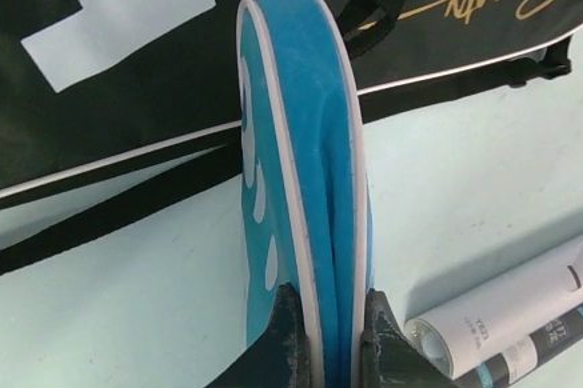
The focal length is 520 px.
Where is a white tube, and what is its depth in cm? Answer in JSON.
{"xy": [474, 327], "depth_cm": 46.5}
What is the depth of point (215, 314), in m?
0.355
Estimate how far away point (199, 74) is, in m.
0.258
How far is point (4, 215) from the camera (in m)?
0.250
